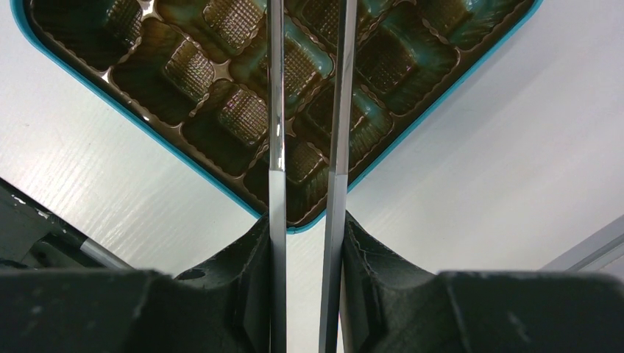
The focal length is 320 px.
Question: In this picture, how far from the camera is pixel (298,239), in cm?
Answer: 25.4

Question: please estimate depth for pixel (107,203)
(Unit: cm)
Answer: 24.6

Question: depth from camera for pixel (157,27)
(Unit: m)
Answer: 0.165

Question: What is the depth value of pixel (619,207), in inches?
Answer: 9.4

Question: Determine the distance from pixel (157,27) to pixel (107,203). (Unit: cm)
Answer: 14.9

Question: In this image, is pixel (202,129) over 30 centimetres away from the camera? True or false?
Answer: False

